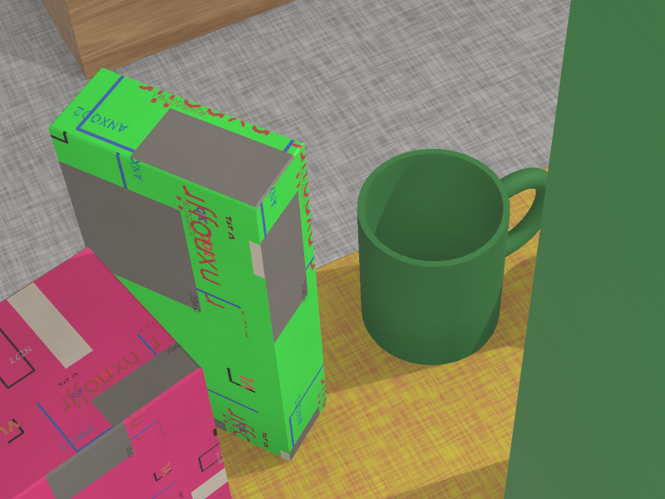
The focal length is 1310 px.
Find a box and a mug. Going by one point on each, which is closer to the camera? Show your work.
Box: at (205, 244), depth ~ 49.3 cm
Mug: at (438, 226), depth ~ 65.1 cm
Comparison: 49.3 < 65.1
Closer to the camera: box
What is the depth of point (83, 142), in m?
0.48
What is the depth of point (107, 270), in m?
0.39
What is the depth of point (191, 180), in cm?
46.7
